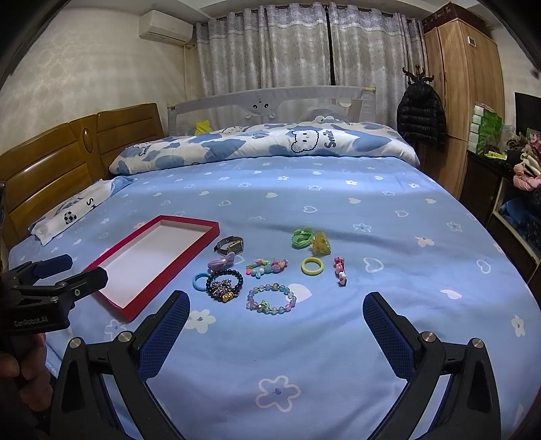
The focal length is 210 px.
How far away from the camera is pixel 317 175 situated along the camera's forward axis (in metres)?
0.754

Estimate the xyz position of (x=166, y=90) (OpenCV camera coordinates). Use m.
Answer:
(-1.188, -1.545, 1.657)

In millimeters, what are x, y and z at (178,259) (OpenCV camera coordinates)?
(-174, 49, 344)

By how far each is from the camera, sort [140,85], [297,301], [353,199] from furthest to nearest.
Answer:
1. [140,85]
2. [353,199]
3. [297,301]

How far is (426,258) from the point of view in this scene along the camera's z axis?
306mm

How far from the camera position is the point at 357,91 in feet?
4.175

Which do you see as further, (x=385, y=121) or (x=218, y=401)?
(x=385, y=121)

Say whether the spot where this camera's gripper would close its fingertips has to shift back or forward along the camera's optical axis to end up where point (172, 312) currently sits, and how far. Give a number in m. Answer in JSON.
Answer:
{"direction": "back", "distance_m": 0.041}

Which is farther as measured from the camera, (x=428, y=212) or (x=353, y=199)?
(x=353, y=199)

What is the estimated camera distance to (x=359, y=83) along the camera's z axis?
1707 mm

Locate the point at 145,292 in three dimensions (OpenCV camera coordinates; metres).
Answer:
(-0.203, 0.095, 0.272)

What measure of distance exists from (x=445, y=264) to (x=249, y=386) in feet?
1.209

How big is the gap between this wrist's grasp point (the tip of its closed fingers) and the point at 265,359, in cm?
12.4

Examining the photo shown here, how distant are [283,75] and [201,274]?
233.4 cm

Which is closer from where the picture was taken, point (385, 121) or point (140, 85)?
point (140, 85)

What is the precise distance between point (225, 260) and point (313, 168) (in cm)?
63.4

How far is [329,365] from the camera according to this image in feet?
0.601

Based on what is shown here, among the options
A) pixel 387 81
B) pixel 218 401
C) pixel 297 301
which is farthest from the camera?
pixel 387 81

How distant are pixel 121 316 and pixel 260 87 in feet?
8.019

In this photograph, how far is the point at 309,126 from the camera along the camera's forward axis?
1142 mm

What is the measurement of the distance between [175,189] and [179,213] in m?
0.254

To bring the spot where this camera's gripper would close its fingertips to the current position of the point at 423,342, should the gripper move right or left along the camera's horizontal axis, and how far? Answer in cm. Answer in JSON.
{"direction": "right", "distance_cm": 5.7}

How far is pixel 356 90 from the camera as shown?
126.9 cm

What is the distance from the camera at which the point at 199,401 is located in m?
0.148

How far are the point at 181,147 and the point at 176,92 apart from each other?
139.4cm

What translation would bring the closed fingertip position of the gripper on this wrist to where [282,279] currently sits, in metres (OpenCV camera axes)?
(0.011, 0.038, 0.193)

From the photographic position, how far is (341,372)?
0.172m
